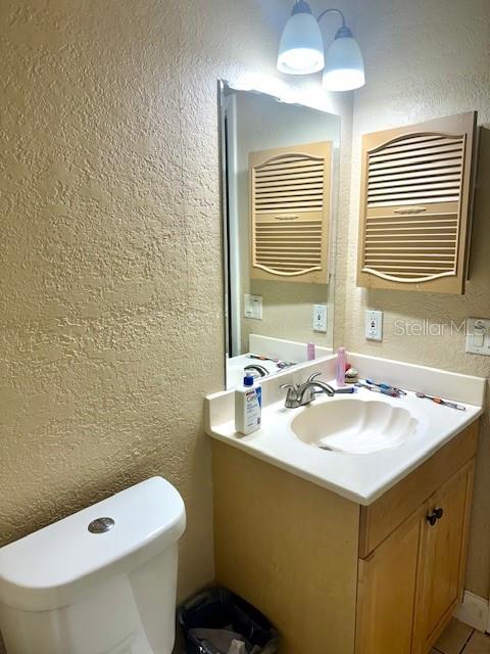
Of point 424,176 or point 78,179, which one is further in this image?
point 424,176

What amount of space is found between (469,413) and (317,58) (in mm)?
1244

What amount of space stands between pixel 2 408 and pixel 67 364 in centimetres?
17

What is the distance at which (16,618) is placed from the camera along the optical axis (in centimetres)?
90

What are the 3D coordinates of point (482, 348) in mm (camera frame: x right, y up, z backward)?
(811, -75, -1554)

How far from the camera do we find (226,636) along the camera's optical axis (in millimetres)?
1366

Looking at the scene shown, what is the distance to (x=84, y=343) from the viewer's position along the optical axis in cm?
113

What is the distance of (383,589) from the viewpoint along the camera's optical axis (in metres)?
1.22

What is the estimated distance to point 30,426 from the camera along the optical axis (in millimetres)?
1056

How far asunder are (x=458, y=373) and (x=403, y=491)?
0.58 metres

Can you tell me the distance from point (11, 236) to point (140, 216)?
0.33 metres

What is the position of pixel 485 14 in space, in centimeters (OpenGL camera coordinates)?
(75, 97, -141)

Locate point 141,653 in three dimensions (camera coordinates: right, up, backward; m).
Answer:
(-0.24, -0.75, -1.04)

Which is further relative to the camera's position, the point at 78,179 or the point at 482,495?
the point at 482,495

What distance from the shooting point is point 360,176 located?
171cm

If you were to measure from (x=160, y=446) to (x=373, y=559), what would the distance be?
0.65m

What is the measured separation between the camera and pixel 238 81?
4.54 ft

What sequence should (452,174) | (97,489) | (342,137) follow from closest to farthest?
(97,489) → (452,174) → (342,137)

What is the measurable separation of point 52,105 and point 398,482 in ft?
4.05

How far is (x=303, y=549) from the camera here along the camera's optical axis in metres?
1.25

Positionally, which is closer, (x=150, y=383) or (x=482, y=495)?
(x=150, y=383)

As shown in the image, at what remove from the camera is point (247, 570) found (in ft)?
4.74

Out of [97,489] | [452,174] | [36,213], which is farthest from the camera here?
[452,174]
